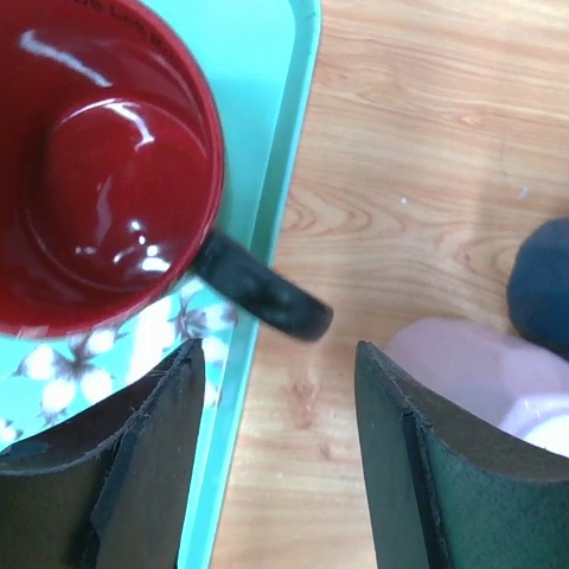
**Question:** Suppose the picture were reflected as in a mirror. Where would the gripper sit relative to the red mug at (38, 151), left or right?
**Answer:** left

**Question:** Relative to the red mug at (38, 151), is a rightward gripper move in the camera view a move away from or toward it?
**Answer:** away from

